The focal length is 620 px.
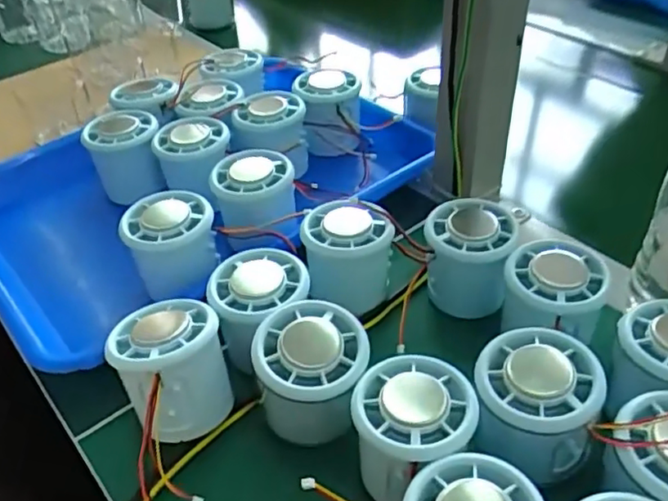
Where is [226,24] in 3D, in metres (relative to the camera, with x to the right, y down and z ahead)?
(-0.133, -0.280, 0.780)

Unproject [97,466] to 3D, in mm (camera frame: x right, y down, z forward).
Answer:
(-126, 115, 335)

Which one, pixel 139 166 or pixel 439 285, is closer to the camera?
pixel 439 285

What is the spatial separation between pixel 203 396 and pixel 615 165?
868 mm

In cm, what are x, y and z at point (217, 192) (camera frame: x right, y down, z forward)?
(-7.6, -3.8, 41.0)

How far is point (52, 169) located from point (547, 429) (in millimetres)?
448

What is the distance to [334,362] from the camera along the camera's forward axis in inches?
11.76

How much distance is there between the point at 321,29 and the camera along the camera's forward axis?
1.036 metres

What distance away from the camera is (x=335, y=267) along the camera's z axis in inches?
14.40

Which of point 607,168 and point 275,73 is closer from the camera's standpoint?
point 275,73

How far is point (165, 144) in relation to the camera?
1.511ft

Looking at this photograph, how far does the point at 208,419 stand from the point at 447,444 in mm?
130

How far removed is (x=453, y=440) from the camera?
0.869ft

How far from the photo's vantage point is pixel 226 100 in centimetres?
51.3

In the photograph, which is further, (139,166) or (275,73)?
(275,73)

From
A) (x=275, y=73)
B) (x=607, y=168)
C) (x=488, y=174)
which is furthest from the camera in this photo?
(x=607, y=168)

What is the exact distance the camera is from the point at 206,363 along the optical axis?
315 millimetres

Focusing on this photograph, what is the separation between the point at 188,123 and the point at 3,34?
1.488ft

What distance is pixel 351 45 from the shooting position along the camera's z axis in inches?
39.53

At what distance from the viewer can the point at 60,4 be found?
0.786m

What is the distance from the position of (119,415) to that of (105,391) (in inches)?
0.90

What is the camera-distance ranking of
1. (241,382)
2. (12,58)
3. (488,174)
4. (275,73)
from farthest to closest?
(12,58) > (275,73) > (488,174) > (241,382)

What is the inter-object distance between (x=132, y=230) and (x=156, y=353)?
4.24 inches
